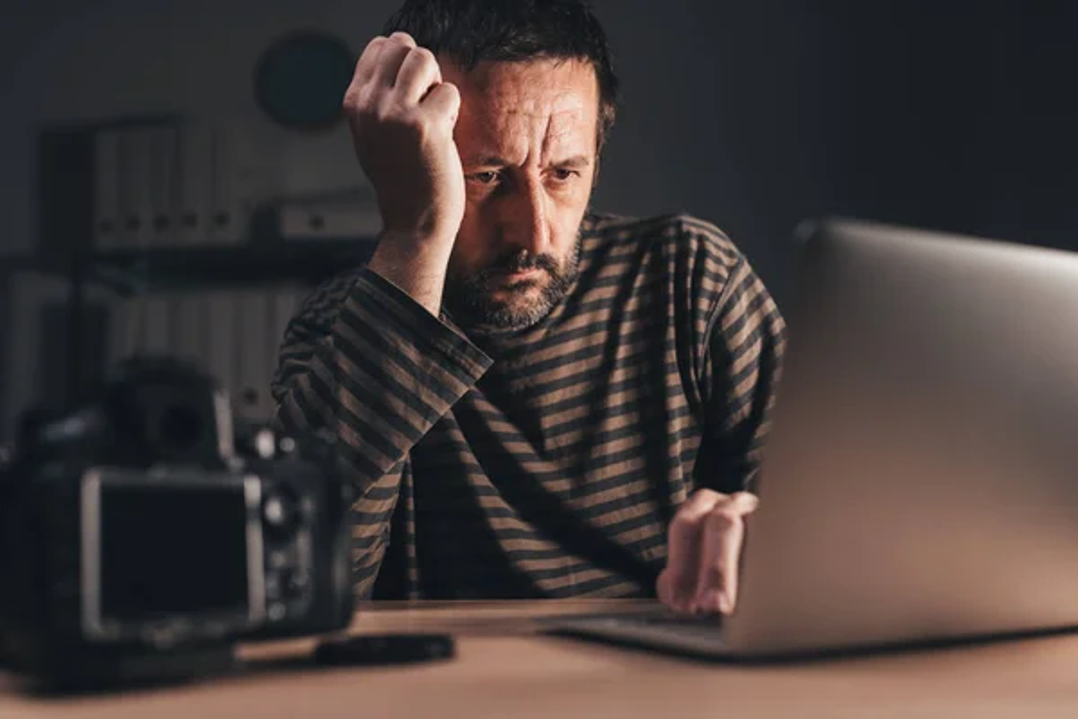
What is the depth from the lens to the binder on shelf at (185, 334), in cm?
212.7
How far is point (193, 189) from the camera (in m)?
2.150
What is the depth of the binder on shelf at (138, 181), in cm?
216.2
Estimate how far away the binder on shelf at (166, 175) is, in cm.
215.2
